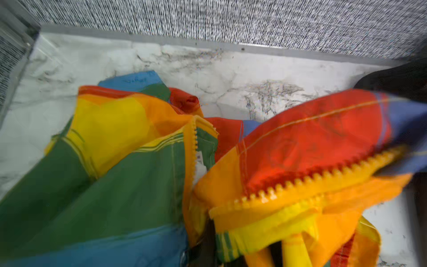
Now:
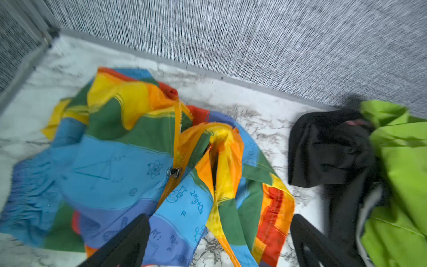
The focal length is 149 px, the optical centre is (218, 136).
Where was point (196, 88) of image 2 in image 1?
[213, 69]
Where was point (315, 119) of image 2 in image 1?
[380, 81]
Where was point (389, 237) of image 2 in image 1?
out of view
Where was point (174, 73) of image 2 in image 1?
[182, 54]
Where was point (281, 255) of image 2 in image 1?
out of view
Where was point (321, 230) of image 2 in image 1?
[408, 234]
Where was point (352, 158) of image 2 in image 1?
out of view
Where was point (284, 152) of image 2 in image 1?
hidden
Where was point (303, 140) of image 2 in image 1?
hidden
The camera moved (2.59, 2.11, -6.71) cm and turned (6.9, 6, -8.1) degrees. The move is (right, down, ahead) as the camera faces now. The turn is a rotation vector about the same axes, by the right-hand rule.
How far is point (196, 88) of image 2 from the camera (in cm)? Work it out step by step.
In image 1: (213, 69)
Lens distortion: small, but non-square pixels can throw off triangulation
Depth ≈ 31.8 cm
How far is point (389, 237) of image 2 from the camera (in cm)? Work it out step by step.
In image 1: out of view, so can't triangulate
Depth ≈ 24.5 cm
